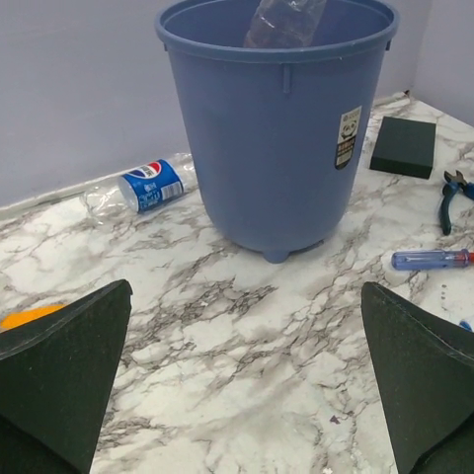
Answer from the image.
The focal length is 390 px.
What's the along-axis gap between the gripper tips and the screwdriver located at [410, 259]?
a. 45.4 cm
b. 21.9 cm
b
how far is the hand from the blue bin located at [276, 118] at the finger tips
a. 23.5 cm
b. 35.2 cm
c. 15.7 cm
a
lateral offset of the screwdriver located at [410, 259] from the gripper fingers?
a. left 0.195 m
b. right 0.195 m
b
